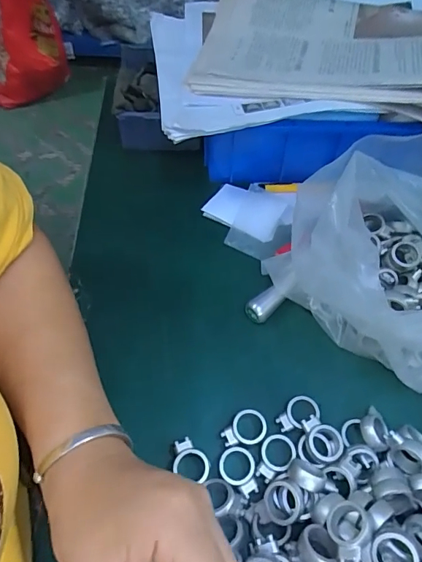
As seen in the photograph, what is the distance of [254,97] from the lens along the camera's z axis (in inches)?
15.65

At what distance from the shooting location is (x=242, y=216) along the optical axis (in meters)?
0.437

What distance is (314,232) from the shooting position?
0.349 meters

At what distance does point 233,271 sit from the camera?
1.335ft

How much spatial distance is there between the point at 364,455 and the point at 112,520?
193mm

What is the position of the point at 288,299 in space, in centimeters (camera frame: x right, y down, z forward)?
(7.1, 1.7, 37.8)

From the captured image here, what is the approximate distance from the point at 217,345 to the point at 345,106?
9.75 inches

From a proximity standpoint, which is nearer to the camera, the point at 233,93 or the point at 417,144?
the point at 417,144

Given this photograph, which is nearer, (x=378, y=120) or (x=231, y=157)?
(x=378, y=120)

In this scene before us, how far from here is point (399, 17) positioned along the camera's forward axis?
1.490 ft

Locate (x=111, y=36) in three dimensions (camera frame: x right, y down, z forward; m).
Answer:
(-0.525, -1.295, 2.245)

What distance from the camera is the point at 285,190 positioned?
0.458 meters

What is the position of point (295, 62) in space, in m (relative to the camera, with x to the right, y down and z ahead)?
(0.085, -0.220, 0.415)

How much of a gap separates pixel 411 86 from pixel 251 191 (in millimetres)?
177

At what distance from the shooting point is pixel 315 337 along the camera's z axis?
0.368 metres

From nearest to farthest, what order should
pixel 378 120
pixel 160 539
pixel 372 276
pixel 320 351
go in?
pixel 160 539, pixel 372 276, pixel 320 351, pixel 378 120

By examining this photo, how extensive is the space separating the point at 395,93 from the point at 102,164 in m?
0.315

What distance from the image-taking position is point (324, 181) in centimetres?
34.8

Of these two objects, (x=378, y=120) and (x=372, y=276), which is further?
(x=378, y=120)

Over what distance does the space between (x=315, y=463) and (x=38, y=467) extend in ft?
0.605

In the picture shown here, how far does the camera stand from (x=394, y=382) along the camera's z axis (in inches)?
13.60

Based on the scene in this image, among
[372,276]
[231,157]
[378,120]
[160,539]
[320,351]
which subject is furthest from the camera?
[231,157]

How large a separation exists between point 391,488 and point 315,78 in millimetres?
351
